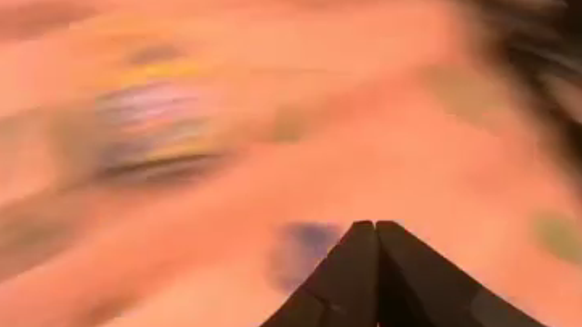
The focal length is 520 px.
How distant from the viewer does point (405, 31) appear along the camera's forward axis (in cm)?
58.8

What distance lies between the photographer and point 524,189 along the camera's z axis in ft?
1.887

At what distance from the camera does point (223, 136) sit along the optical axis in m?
0.388

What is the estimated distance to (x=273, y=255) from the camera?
366 mm

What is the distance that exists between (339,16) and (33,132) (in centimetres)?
32.2

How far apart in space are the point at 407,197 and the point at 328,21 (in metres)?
0.192

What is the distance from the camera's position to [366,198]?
0.437 metres

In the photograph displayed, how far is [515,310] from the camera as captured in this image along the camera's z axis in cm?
6.6

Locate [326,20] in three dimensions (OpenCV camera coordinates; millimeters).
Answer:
(36, -143, 517)

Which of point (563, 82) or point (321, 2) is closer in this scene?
point (321, 2)

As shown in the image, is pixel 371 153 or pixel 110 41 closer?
pixel 110 41

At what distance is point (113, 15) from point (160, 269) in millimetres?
189

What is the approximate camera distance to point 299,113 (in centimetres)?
44.0

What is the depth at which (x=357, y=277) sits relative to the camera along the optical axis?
3.05 inches

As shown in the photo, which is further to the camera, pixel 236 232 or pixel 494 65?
pixel 494 65

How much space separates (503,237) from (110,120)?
386mm

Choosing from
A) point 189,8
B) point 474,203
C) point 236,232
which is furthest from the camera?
point 474,203

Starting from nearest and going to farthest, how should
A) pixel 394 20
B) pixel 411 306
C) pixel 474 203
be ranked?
pixel 411 306, pixel 474 203, pixel 394 20

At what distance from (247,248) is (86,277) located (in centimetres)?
10.3

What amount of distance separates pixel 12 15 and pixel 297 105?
214mm

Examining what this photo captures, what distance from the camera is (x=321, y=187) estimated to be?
41.7 centimetres

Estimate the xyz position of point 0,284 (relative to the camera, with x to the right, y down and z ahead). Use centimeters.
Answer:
(-14.6, 6.1, 27.5)

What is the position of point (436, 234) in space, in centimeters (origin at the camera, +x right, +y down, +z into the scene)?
(13.2, 6.4, 46.4)
